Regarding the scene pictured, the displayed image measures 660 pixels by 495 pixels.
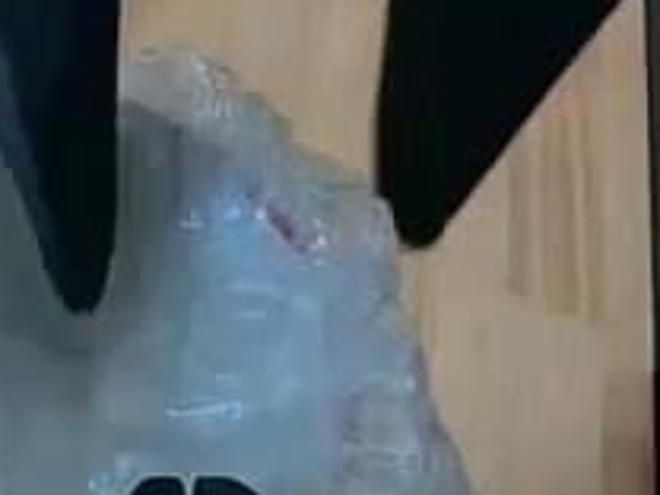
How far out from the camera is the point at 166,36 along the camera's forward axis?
12.16 inches

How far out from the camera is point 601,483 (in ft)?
0.89

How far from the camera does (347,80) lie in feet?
1.07

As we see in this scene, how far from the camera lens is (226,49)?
31.6cm

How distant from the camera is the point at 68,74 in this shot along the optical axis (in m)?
0.12

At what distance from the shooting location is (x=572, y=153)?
340 millimetres

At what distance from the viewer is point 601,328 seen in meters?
0.30

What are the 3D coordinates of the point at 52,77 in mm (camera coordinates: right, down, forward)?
(-33, -21, 122)

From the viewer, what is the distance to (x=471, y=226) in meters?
0.31

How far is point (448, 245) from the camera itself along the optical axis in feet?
0.98

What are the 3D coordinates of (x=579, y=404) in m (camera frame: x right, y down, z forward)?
(0.062, 0.041, 0.283)
